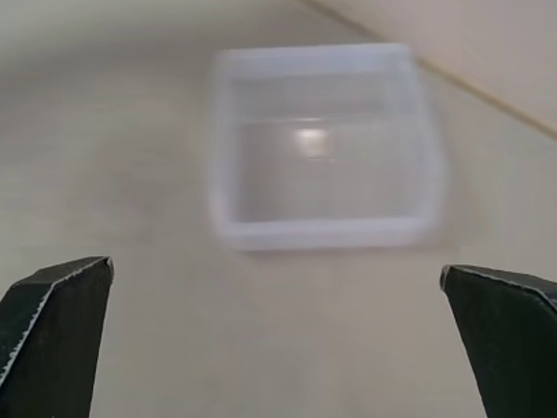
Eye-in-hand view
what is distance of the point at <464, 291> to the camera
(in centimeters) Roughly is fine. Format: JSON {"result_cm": 10}
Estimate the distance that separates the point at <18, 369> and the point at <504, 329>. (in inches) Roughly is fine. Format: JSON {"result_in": 3}
